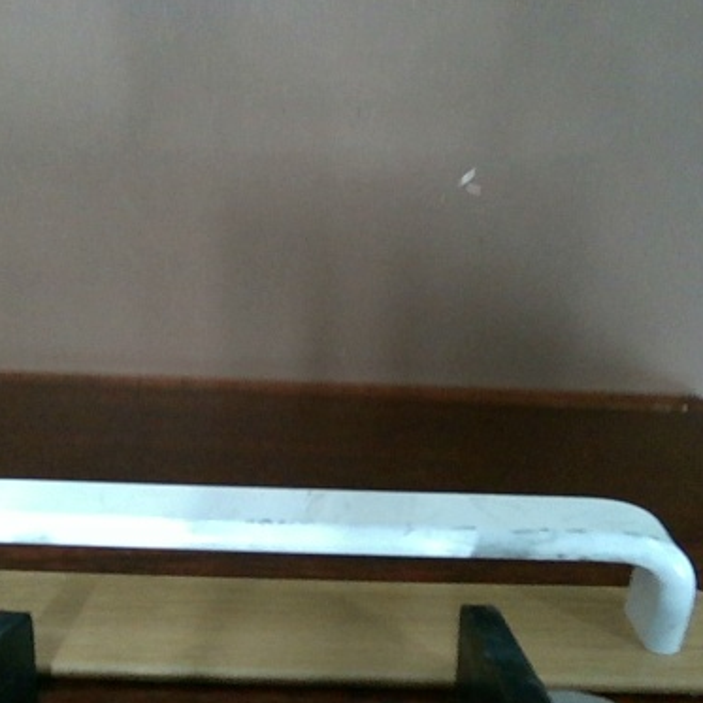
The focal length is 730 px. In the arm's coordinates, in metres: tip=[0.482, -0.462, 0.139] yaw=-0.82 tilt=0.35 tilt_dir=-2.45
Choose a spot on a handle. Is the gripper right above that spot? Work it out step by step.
Handle: pixel (53, 513)
Going straight down, the gripper lands at: (242, 642)
Gap right in the picture ≈ -0.037 m
Gap up in the picture ≈ 0.036 m
Picture right, in the arm's axes = (cos(yaw), sin(yaw)) = (cos(-0.82), sin(-0.82)) = (0.682, -0.731)
Picture up, in the arm's axes = (-sin(yaw), cos(yaw)) = (0.731, 0.682)
Move = gap right × picture right + gap up × picture up = -0.037 × (0.682, -0.731) + 0.036 × (0.731, 0.682) = (0.001, 0.052) m
New position = tip + move = (0.482, -0.462) + (0.001, 0.052) = (0.483, -0.410) m
Distance to move = √(0.001² + 0.052²) = 0.052 m
Lined up (within 0.02 m)? 0.052 ≥ 0.02, so no
